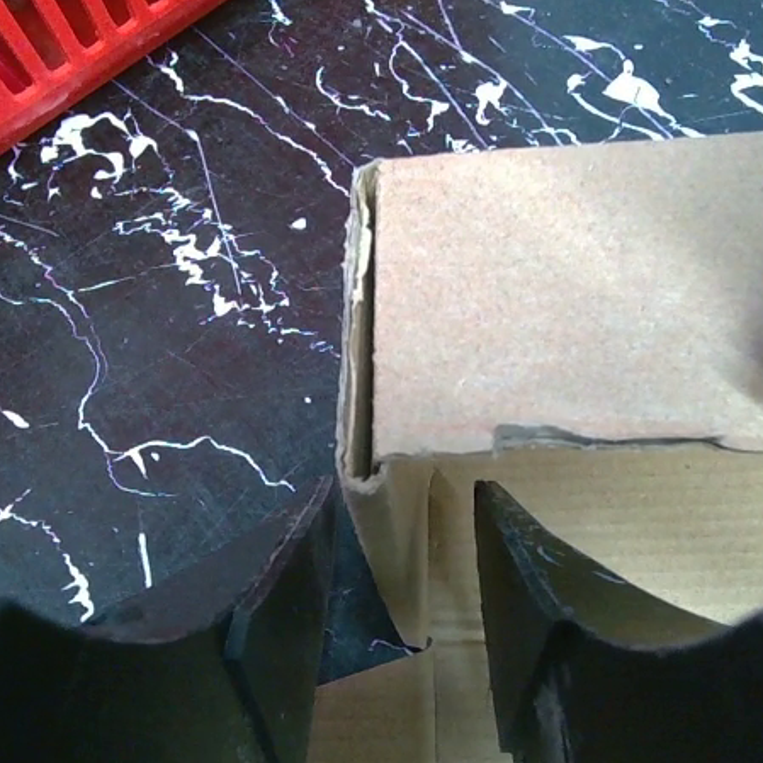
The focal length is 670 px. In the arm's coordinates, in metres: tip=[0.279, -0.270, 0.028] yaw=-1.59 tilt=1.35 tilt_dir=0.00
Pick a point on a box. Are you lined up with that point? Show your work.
Box: at (568, 316)
Going straight down, the gripper lands at: (401, 498)
Error right in the image ≈ 0.028 m
Error up in the image ≈ -0.003 m
Image right, in the arm's axes = (cos(yaw), sin(yaw)) = (cos(-1.59), sin(-1.59)) = (-0.019, -1.000)
Image up, in the arm's axes = (-sin(yaw), cos(yaw)) = (1.000, -0.019)
Move = error right × image right + error up × image up = 0.028 × (-0.019, -1.000) + (-0.003) × (1.000, -0.019) = (-0.004, -0.028) m
New position = tip + move = (0.279, -0.270) + (-0.004, -0.028) = (0.275, -0.298) m
Length of the move = √((-0.004)² + (-0.028)²) = 0.028 m
Lined up (within 0.02 m)? 0.028 ≥ 0.02, so no
